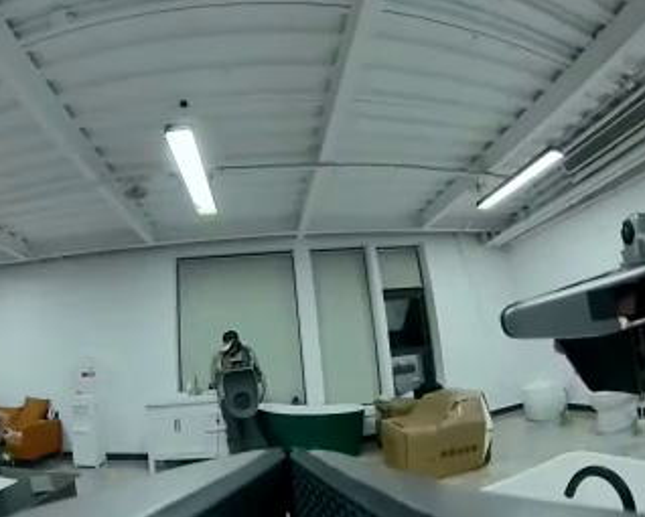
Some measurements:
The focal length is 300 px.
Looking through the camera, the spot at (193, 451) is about 251.2 cm away.
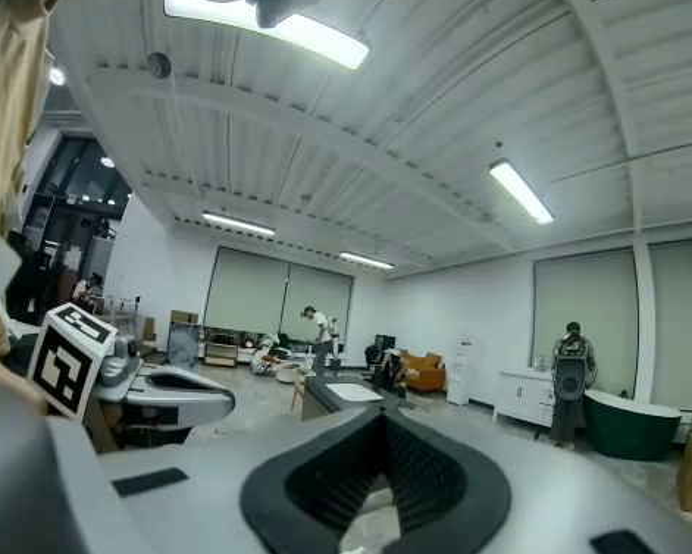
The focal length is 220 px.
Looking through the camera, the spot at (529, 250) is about 286.0 cm away.
